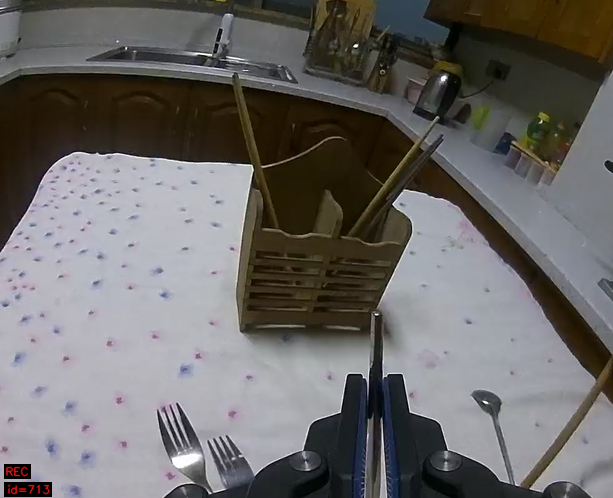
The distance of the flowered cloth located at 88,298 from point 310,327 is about 0.243 m.
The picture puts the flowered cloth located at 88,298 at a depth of 0.359 m.
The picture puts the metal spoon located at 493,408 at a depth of 0.352 m.
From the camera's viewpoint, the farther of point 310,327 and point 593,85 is point 593,85.
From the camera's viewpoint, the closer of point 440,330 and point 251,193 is point 251,193.
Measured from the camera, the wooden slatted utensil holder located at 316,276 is 0.362 m away.
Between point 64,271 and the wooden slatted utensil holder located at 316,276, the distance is 0.290 m.
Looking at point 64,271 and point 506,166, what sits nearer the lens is point 64,271.
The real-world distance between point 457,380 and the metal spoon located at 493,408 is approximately 0.052 m.
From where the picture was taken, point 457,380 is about 0.384 m away.
